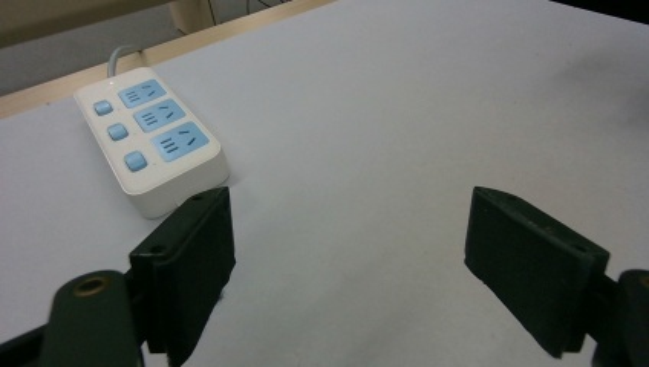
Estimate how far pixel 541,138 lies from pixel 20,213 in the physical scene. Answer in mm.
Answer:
413mm
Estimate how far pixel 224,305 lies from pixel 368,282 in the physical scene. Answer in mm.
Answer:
85mm
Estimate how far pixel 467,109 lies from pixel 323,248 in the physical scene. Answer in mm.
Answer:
201mm
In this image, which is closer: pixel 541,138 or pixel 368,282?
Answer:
Pixel 368,282
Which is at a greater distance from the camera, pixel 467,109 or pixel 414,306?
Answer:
Pixel 467,109
